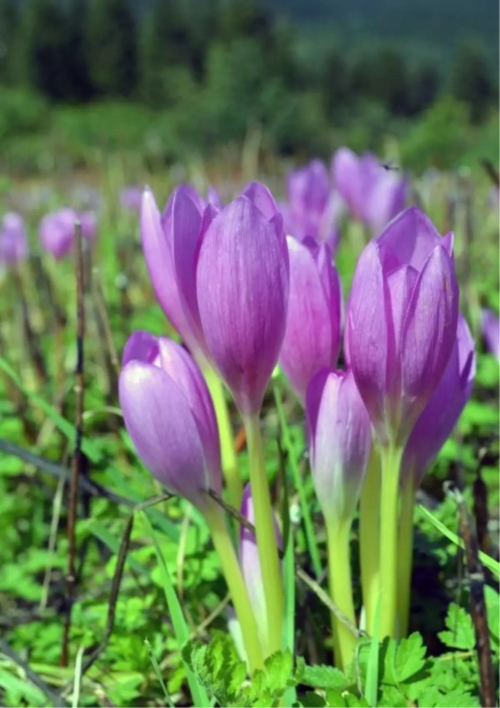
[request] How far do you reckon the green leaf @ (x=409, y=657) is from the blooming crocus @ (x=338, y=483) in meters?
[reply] ~0.050 m
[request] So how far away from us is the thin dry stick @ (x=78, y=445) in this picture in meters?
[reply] ~0.382 m
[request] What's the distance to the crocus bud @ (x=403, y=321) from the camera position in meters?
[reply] ~0.295 m
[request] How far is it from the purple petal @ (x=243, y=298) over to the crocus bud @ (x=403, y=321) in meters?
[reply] ~0.041 m
